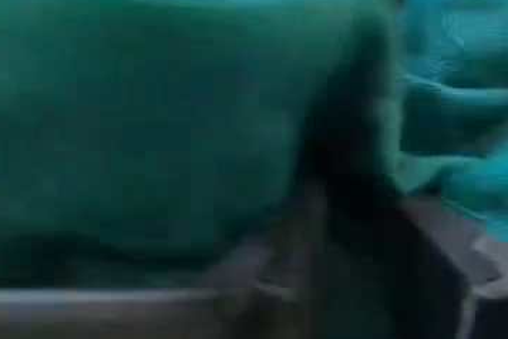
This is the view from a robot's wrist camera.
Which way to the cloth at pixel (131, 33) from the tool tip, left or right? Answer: left
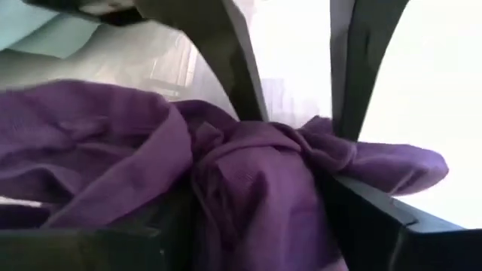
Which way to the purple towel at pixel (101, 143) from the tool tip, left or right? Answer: left
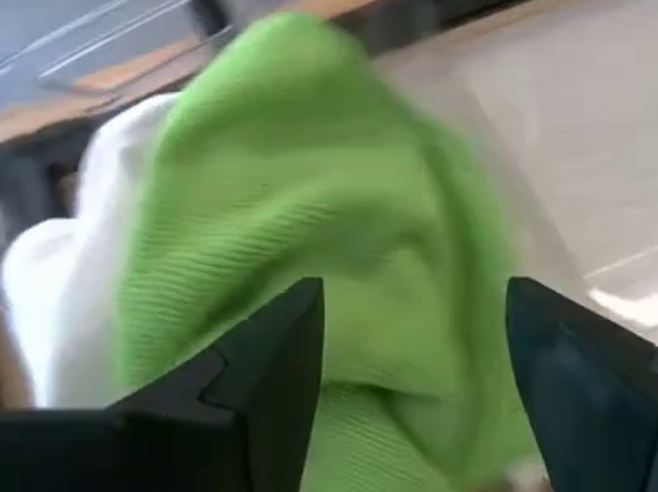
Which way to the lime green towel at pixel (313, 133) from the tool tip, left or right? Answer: left
